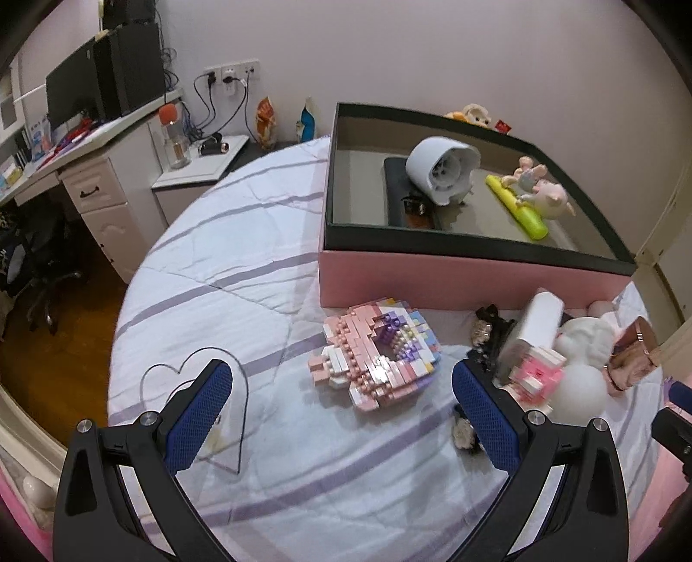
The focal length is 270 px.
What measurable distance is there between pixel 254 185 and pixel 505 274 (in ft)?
0.721

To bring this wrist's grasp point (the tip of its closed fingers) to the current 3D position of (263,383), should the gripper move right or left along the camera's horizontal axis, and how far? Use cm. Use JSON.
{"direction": "left", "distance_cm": 3.8}

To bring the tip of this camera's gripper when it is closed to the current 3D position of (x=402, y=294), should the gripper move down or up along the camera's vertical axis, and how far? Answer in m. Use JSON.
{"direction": "up", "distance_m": 0.029}

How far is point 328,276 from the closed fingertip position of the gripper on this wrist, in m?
0.039

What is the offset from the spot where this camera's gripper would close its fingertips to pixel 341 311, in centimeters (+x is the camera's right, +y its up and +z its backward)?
(0.1, 1.9, -2.3)

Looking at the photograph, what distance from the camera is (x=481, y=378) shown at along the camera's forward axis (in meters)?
0.088

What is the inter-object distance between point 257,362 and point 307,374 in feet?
0.088

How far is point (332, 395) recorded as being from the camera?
0.122 metres

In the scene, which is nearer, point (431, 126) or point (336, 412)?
point (336, 412)

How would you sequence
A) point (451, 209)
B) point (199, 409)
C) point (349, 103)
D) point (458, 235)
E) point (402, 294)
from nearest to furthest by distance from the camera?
point (199, 409), point (458, 235), point (402, 294), point (451, 209), point (349, 103)

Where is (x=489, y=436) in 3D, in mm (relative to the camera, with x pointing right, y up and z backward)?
(51, -52, -70)

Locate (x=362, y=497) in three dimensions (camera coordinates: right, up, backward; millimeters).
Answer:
(10, -95, -91)

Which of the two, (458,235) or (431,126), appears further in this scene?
(431,126)

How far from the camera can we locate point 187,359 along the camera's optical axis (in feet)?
0.411

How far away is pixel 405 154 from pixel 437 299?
0.218m

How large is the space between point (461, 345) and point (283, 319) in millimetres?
105

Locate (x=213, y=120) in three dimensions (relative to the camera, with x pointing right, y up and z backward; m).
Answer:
(-0.556, 0.723, -0.920)

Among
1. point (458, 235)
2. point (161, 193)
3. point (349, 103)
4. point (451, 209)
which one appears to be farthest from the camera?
point (161, 193)

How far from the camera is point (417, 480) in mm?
96

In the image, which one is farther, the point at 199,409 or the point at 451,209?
the point at 451,209

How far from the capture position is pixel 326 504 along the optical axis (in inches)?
3.46

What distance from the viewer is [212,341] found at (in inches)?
5.26

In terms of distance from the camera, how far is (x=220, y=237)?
0.185 m

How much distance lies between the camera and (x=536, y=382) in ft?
0.279

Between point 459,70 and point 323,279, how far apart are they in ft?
3.901

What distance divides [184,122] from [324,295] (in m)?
1.226

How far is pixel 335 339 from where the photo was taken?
12.3cm
